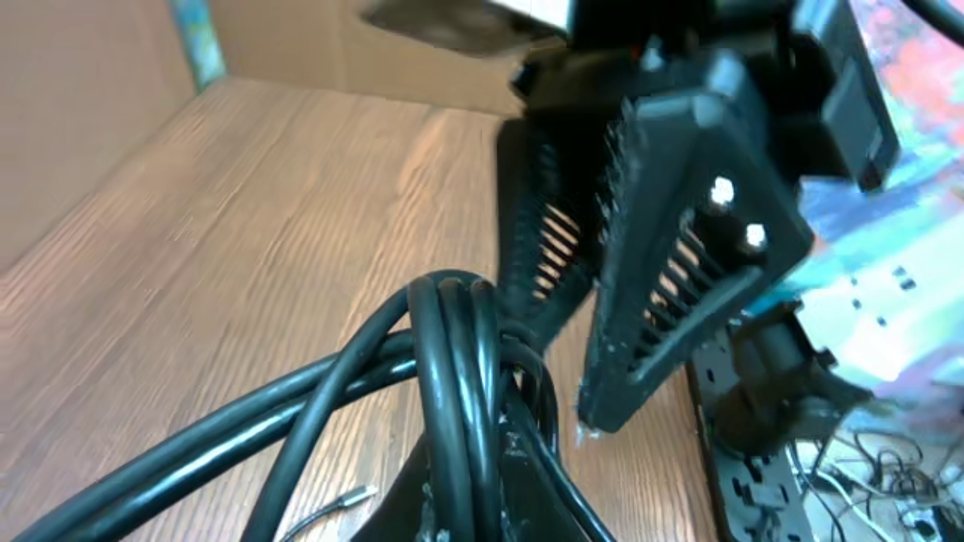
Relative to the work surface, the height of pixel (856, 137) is 37.9 cm.
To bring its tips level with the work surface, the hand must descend 34.2 cm.
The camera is 43.4 cm above the work surface.
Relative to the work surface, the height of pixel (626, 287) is 35.0 cm.
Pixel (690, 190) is 37.2 cm above the work surface.
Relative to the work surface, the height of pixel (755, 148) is 37.9 cm.
